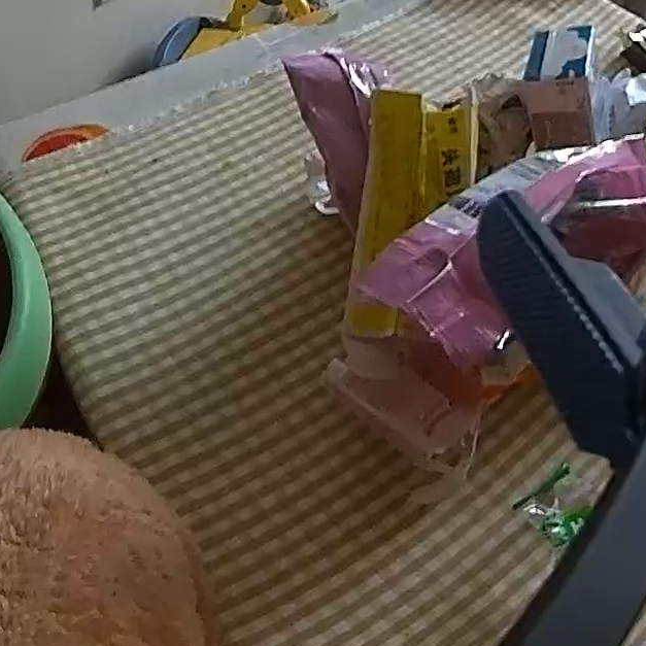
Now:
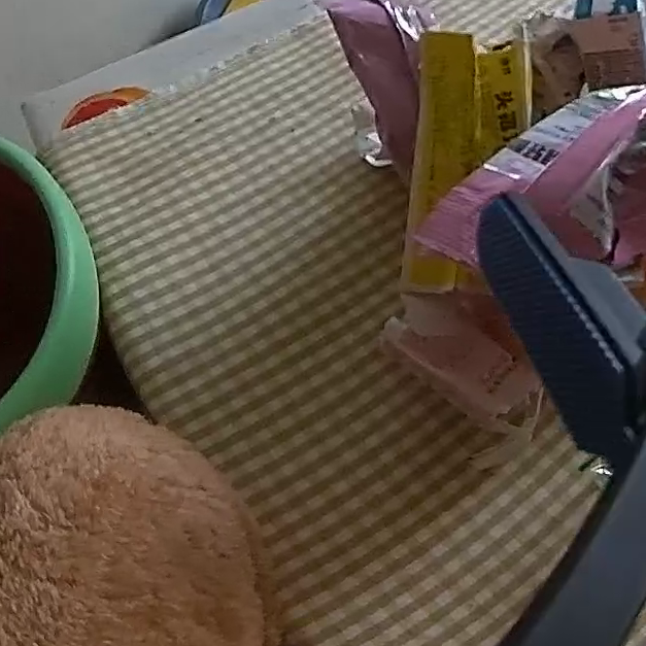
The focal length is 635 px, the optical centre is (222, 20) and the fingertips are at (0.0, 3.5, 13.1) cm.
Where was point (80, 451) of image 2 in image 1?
[32, 473]
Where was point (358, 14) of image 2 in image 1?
[312, 70]
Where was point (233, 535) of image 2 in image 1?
[176, 558]
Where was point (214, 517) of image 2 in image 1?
[159, 541]
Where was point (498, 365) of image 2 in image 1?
[434, 408]
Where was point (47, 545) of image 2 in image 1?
out of view
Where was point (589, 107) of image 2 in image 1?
[530, 168]
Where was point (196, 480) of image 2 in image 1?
[141, 505]
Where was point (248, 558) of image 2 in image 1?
[190, 581]
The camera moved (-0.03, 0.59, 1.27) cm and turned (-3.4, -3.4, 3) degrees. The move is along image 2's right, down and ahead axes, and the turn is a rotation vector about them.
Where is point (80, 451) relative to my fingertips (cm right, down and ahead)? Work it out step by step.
In image 1: (32, 473)
Lens distortion: too large to triangulate
Depth ≈ 18.2 cm
Right of the camera ≈ -5.0 cm
Down from the camera ≈ 15.2 cm
From the fingertips = (right, down, depth) − fingertips = (-5.0, 15.2, 18.2) − (0.0, 3.5, 13.1) = (-5.0, 11.7, 5.1) cm
Between the fingers? no
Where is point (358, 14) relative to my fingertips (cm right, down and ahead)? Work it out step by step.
In image 1: (312, 70)
Lens distortion: small
Corrected for the turn = (312, 70) rotated by (3.4, 3.4, -3) degrees = (352, 27)
Shift in y = 27 − 14 = 13 px
Pixels from centre = 27 − 20 = 7 px
Depth = (focal length × move down − pixels from centre × move ahead) / shift = (635 × 0.59 − 7 × 1.27) / 13 = (374.65 − 8.89) / 13 = 365.76 / 13 = 28.1 cm
Right of the camera = (x − centre x) × depth / focal length = (358 − 222) × 28.1 / 635 = 6.0 cm
Down from the camera = (y − centre y) × depth / focal length = (14 − 20) × 28.1 / 635 = -0.3 cm
From the fingertips = (right, down, depth) − fingertips = (6.0, -0.3, 28.1) − (0.0, 3.5, 13.1) = (6.0, -3.8, 15.0) cm
Between the fingers? no
